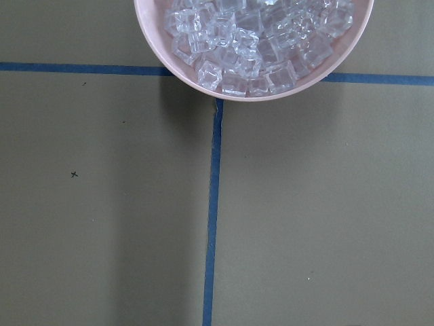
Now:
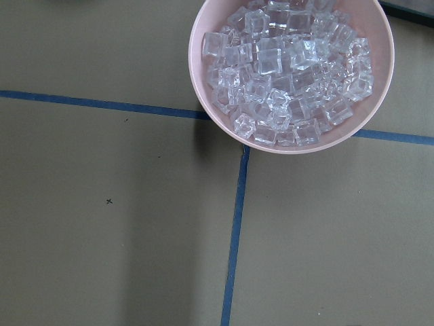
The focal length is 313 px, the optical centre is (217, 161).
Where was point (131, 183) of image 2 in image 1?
[95, 153]
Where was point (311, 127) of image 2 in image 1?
[284, 69]
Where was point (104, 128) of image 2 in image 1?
[61, 94]
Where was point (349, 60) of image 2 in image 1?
out of view
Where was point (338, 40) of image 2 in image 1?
out of view
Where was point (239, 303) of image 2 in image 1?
[222, 273]
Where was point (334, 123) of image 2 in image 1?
[312, 65]
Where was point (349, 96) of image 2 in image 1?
[327, 30]
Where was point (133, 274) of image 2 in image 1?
[106, 250]
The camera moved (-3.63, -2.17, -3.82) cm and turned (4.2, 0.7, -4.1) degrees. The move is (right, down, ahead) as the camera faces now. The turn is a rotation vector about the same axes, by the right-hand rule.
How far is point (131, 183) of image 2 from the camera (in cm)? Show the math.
Match in image 1: (95, 153)
Lens distortion: small
Corrected for the turn = (95, 153) rotated by (-4.2, -0.7, 4.1) degrees = (91, 167)
Disparity in x = 91 − 131 = -40 px
Pixels from centre = 91 − 217 = -126 px
Depth = (focal length × move right − pixels from centre × move ahead) ÷ disparity = (313 × (-3.63) − (-126) × (-3.82)) ÷ (-40) = (-1136.19 − 481.32) ÷ (-40) = -1617.51 ÷ (-40) = 40.4 cm
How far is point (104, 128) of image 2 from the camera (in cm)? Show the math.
Match in image 1: (61, 94)
Lens distortion: small
Corrected for the turn = (61, 94) rotated by (-4.2, -0.7, 4.1) degrees = (63, 106)
Disparity in x = 63 − 104 = -41 px
Pixels from centre = 63 − 217 = -154 px
Depth = (focal length × move right − pixels from centre × move ahead) ÷ disparity = (313 × (-3.63) − (-154) × (-3.82)) ÷ (-41) = (-1136.19 − 588.28) ÷ (-41) = -1724.47 ÷ (-41) = 42.1 cm
